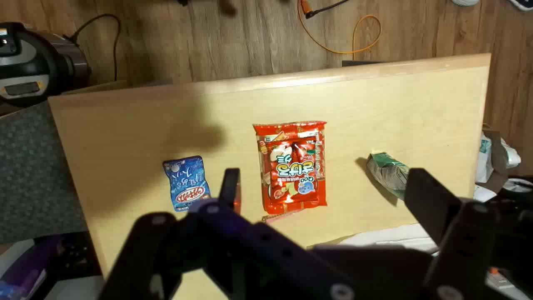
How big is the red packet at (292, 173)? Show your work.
Actual span ≈ 19.7 cm
Edge pixels: (289, 123), (295, 210)
Span in the image = √((295 - 289)² + (210 - 123)²) = 87 px
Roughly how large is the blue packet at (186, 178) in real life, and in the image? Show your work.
Actual span ≈ 10.2 cm
Edge pixels: (181, 158), (192, 203)
Span in the image = √((192 - 181)² + (203 - 158)²) = 46 px
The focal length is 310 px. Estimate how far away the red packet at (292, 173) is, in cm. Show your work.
Depth = focal length · actual span / span in the image = 310 · 19.7 / 87 = 70.2 cm
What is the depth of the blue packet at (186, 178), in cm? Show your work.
Depth = focal length · actual span / span in the image = 310 · 10.2 / 46 = 68.7 cm
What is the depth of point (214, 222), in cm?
10.8
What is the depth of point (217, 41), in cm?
131.8
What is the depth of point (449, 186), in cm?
72.4
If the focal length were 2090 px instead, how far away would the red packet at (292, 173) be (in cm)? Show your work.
Depth = focal length · actual span / span in the image = 2090 · 19.7 / 87 = 473.3 cm
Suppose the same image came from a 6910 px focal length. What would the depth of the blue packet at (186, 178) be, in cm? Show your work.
Depth = focal length · actual span / span in the image = 6910 · 10.2 / 46 = 1532.2 cm
